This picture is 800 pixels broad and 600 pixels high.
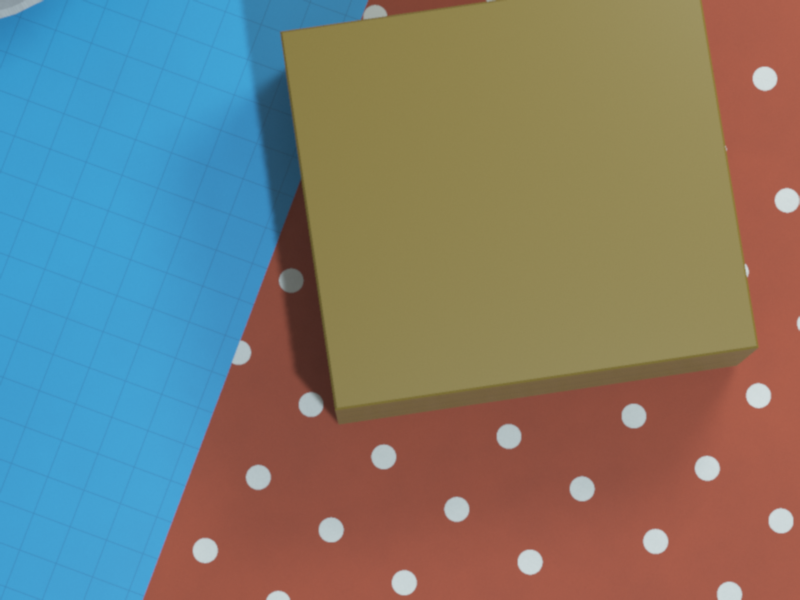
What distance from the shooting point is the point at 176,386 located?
110.5 centimetres

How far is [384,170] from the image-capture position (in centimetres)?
104.7

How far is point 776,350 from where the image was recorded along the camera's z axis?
3.635ft

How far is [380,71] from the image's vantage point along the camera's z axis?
1.051 m

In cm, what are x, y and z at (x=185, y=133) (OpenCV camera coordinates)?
(-8.4, -6.5, 111.7)

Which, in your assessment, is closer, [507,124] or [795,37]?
[507,124]

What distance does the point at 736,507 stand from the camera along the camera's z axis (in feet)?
3.610

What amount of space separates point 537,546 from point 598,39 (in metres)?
0.198

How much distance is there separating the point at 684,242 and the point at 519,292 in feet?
0.208

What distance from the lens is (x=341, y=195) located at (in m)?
1.046

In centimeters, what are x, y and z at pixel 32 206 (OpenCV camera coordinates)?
(-14.4, -3.7, 111.3)

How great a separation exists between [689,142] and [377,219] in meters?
0.119

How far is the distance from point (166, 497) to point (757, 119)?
0.275 metres

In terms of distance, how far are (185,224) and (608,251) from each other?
17.5 cm

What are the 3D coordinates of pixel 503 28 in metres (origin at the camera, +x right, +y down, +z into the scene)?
(0.038, -0.101, 1.053)

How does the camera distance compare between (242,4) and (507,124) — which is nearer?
(507,124)

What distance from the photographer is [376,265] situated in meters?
1.042

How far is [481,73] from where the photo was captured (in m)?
1.051

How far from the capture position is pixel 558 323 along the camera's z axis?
104.0 centimetres

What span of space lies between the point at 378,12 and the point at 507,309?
152mm

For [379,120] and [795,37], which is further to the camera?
[795,37]
